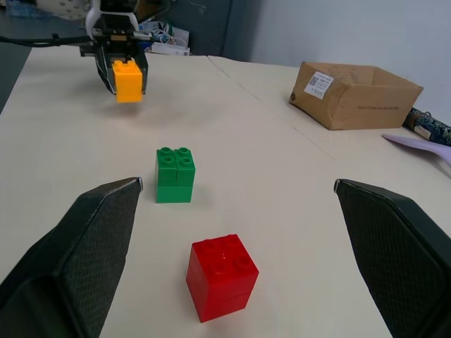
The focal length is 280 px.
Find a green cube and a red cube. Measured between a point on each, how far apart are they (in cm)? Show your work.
Green cube: pixel (175, 174), depth ≈ 23.7 cm
Red cube: pixel (221, 276), depth ≈ 15.3 cm
Gap across the image ≈ 6.6 cm
Depth gap = 23.7 - 15.3 = 8.4 cm
Total distance = √(gap across the image² + depth gap²) = √(6.6² + 8.4²) = 10.7 cm
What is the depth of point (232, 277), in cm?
15.4
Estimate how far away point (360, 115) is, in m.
0.502
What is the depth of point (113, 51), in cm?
34.9
